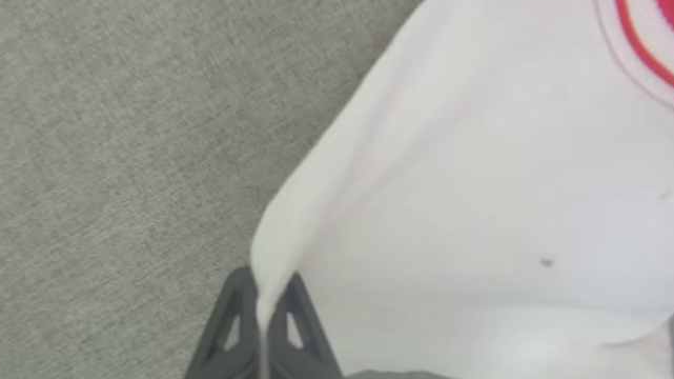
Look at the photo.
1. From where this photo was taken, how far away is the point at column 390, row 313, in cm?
14.3 cm, roughly.
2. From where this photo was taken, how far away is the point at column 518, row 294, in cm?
14.5 cm, roughly.
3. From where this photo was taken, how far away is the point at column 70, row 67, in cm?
15.2 cm, roughly.
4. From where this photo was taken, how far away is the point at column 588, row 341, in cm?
14.8 cm, roughly.
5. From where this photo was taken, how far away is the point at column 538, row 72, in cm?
15.8 cm, roughly.
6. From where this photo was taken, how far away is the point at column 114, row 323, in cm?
14.3 cm, roughly.
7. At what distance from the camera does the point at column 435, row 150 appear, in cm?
That's 15.1 cm.
